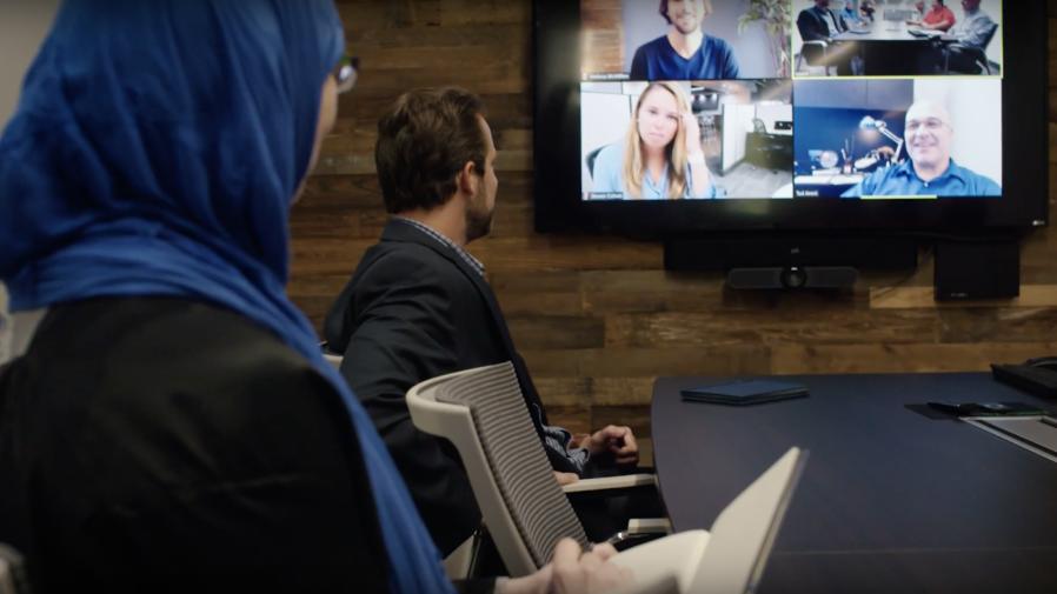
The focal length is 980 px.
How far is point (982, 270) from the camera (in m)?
3.828
